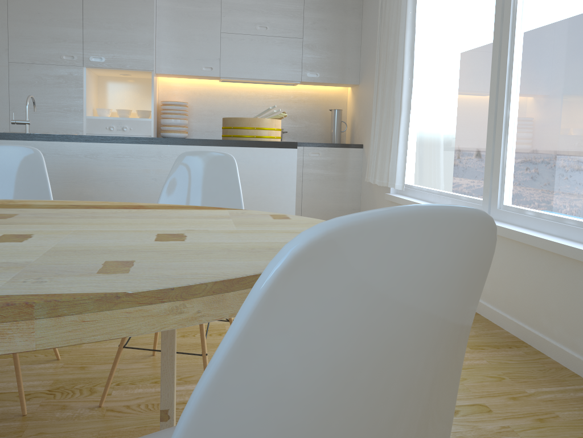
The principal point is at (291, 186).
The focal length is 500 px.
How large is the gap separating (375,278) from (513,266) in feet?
8.20

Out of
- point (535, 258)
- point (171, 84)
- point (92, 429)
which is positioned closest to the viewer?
point (92, 429)

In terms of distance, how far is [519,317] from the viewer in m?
2.56

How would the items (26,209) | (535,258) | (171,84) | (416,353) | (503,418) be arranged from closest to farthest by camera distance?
(416,353)
(26,209)
(503,418)
(535,258)
(171,84)

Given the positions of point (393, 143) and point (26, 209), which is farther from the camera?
point (393, 143)

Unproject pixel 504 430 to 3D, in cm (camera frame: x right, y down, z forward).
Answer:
(72, 82, 171)

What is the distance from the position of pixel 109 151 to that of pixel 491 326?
230 cm

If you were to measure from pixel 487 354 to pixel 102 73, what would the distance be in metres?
4.09

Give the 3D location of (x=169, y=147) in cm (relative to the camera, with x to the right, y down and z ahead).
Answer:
(-69, -22, 288)

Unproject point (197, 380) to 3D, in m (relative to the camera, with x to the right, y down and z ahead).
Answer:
(-0.37, 0.76, 2.00)

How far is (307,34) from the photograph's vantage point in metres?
4.96

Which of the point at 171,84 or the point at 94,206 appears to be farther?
the point at 171,84

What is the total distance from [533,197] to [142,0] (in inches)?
142

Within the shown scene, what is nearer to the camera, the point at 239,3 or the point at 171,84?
the point at 239,3

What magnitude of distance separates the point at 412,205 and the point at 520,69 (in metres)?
2.67

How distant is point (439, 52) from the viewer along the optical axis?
3.64 meters

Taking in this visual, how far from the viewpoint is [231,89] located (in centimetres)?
526

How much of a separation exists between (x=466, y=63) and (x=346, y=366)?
10.6 ft

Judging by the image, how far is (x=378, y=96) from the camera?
14.1ft

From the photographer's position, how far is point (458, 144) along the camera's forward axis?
336 centimetres

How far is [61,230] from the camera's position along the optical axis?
1.17m

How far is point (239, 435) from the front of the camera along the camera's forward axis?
38 cm

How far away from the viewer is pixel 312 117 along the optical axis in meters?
5.45
